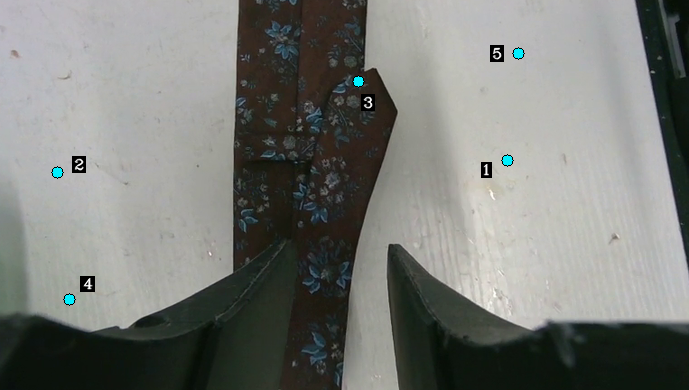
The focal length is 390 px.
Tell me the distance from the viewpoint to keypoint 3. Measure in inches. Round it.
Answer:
In camera coordinates, keypoint 3 has a depth of 8 inches.
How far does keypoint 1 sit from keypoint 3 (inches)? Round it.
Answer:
The distance from keypoint 3 to keypoint 1 is 4 inches.
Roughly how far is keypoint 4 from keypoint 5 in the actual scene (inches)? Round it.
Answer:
The distance separating keypoint 4 and keypoint 5 is roughly 11 inches.
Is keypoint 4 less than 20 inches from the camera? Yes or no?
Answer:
Yes.
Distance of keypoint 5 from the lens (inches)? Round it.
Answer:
The camera's distance to keypoint 5 comes out to 8 inches.
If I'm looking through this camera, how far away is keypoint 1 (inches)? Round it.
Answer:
Keypoint 1 sits 8 inches from the camera.
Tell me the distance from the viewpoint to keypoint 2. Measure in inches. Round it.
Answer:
The z-distance from the camera to keypoint 2 is 8 inches.
